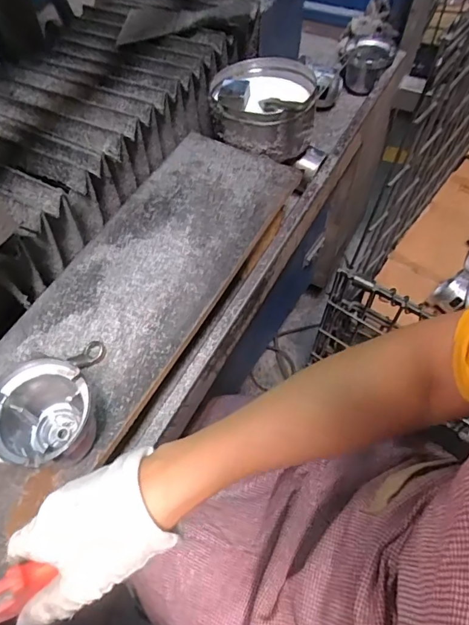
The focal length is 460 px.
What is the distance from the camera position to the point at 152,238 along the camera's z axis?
0.569m

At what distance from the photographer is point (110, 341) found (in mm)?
494

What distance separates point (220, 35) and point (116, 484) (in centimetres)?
62.5

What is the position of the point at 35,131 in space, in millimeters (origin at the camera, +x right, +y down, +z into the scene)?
(-251, -228, 549)

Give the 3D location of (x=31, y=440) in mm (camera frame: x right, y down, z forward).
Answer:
(-192, 121, 419)

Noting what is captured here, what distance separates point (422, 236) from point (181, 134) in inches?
23.83

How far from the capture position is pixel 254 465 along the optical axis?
0.298 meters

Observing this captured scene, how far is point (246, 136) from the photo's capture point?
638 mm

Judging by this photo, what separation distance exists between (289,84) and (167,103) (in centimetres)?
21.3

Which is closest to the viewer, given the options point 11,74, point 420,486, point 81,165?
point 420,486

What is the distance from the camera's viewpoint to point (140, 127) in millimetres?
574

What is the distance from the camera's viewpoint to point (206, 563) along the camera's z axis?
1.687 ft

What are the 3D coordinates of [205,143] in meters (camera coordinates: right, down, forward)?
(-0.044, -0.246, 0.654)

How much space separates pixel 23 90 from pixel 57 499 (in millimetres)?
566

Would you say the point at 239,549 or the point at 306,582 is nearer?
the point at 306,582

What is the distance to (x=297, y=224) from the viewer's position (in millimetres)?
670

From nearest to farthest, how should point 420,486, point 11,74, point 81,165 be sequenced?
1. point 420,486
2. point 81,165
3. point 11,74

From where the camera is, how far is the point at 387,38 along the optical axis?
87.3cm

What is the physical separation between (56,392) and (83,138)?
325mm

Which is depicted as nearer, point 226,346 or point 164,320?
point 164,320

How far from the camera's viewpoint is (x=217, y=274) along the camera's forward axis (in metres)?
0.547

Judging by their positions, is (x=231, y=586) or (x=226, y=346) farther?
(x=226, y=346)

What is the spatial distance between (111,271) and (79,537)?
0.334m
